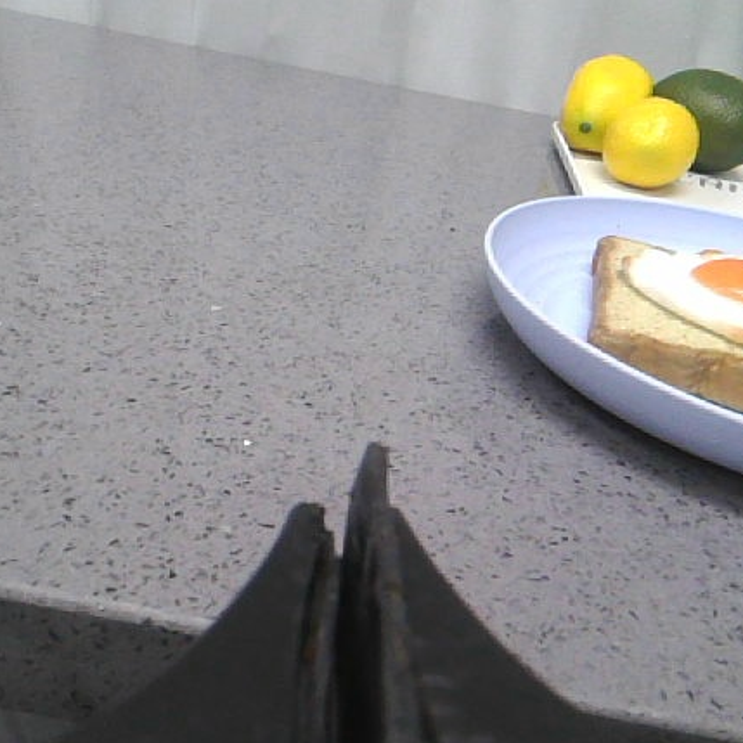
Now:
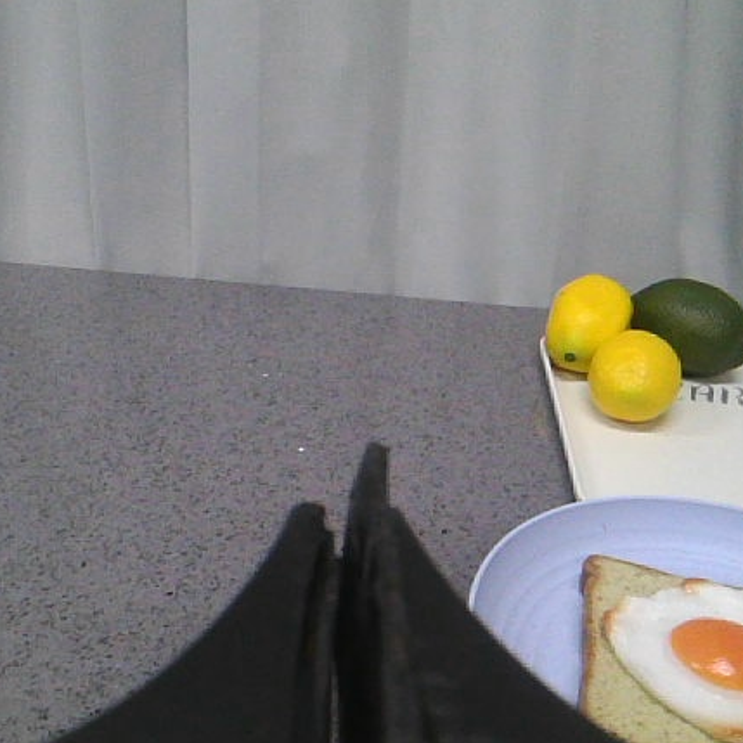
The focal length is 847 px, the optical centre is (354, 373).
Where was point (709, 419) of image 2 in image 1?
[717, 199]
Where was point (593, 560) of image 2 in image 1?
[609, 238]
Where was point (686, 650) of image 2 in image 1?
[707, 278]
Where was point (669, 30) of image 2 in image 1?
out of view
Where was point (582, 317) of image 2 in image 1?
[601, 89]
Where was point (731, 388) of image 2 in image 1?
[739, 184]
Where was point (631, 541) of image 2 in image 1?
[644, 242]
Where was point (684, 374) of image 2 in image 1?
[694, 168]
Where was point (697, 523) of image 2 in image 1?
[712, 234]
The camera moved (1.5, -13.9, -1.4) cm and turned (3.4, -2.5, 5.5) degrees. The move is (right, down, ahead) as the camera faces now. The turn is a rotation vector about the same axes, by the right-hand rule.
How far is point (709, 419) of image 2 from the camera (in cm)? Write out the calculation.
In image 1: (717, 199)
Lens distortion: small
With the camera's turn undone = (717, 199) rotated by (-3.4, 2.5, -5.5) degrees = (741, 212)
Shift in y = 212 - 419 = -207 px
Pixels from centre = 212 - 373 = -161 px
Depth = (focal length × move down - pixels from centre × move ahead) / shift = (847 × (-13.9) - (-161) × (-1.4)) / (-207) = (-11773.3 - 225.4) / (-207) = -11998.7 / (-207) = 58.0 cm
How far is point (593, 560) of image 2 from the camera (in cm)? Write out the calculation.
In image 1: (609, 238)
Lens distortion: small
With the camera's turn undone = (609, 238) rotated by (-3.4, 2.5, -5.5) degrees = (636, 262)
Shift in y = 262 - 560 = -298 px
Pixels from centre = 262 - 373 = -111 px
Depth = (focal length × move down - pixels from centre × move ahead) / shift = (847 × (-13.9) - (-111) × (-1.4)) / (-298) = (-11773.3 - 155.4) / (-298) = -11928.7 / (-298) = 40.0 cm
